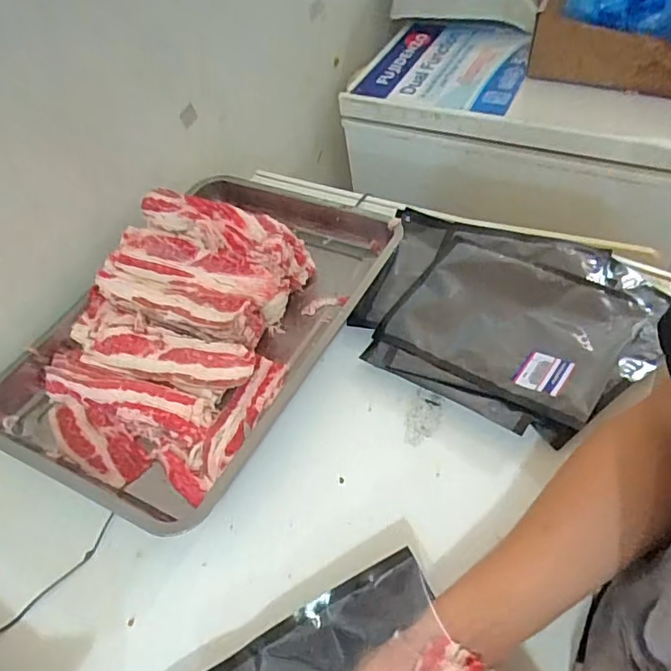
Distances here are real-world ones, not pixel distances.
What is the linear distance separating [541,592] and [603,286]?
1.207 ft

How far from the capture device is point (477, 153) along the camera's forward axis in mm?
956

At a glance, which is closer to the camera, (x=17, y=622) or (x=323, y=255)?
(x=17, y=622)

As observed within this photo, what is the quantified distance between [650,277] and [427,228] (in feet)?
0.899

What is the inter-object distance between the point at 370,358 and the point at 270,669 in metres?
0.326

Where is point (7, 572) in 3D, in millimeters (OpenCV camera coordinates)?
(-320, 232, 534)

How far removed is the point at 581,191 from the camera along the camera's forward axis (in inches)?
36.28

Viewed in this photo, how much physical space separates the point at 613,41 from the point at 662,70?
0.086 metres

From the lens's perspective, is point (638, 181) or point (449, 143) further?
point (449, 143)

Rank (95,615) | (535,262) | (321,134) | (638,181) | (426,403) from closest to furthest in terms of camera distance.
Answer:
1. (95,615)
2. (426,403)
3. (535,262)
4. (638,181)
5. (321,134)

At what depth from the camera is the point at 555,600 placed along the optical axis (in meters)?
0.406

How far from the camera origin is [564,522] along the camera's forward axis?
0.421m

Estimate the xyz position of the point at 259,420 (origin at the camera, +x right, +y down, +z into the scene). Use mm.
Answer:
(-83, 93, 599)

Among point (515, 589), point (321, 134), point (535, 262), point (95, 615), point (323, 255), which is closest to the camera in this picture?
point (515, 589)

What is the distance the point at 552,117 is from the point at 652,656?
781 mm

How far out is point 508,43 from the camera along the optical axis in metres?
0.996

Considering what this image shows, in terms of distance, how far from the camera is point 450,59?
1.001 metres

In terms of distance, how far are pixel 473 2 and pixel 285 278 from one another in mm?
715

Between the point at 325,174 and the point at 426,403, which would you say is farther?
the point at 325,174

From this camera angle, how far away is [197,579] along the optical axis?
0.506m

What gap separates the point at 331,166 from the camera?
1142mm

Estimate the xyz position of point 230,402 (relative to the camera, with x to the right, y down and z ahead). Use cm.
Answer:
(-11.9, 7.6, 62.3)

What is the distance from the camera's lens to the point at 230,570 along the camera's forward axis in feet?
1.666
